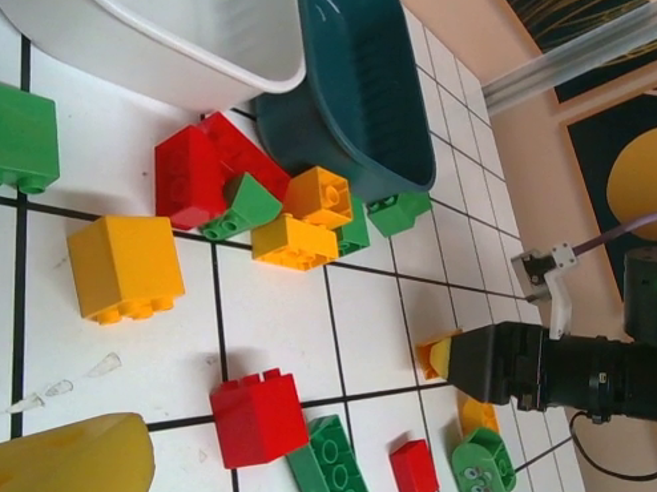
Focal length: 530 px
Prompt: Which piece, right or left, would the yellow brick at 125,262 land in if the picture were sliced top to bottom at a point between the yellow brick at 125,262 and the green brick at 19,133? Answer in JSON.
Response: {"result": "right"}

Prompt: If a gripper meant to grasp the leftmost of the yellow brick at 125,262 or the green brick at 19,133 in the image slipped onto the other one, which did it end up grasping? Answer in JSON.
Response: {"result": "the yellow brick"}

Prompt: Would a small pan to the right move the white tub at 181,13 closer to the edge of the picture? Answer in JSON.
Response: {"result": "yes"}

Prompt: Is the pixel column number of the white tub at 181,13 higher than that of the image's centre column? Answer in JSON.
Response: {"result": "no"}

